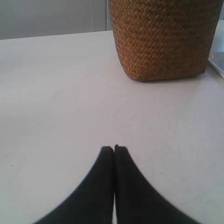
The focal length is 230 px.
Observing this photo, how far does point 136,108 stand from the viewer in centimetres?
40.3

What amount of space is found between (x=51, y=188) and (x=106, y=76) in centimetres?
28.7

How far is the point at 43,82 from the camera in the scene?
47.7 cm

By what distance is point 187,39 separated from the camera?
1.304 ft

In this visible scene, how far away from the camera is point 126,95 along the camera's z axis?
0.437 metres

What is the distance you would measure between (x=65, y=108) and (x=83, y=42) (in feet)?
1.093

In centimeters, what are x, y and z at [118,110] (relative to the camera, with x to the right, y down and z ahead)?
(1.2, -0.3, 39.9)

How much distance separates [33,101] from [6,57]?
0.766 ft

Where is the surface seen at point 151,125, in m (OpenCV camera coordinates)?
(0.063, 0.021, 0.367)

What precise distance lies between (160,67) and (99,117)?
0.158 metres

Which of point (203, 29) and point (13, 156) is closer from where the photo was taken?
point (13, 156)

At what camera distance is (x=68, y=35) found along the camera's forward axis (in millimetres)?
714

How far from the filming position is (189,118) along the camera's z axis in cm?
38.1

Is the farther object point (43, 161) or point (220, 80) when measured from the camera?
point (220, 80)

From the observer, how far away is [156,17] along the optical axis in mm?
365

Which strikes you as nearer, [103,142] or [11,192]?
[11,192]

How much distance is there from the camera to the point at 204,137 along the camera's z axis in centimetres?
34.4

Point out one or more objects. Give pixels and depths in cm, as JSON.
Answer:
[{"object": "straw basket", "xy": [163, 38], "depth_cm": 39.1}]
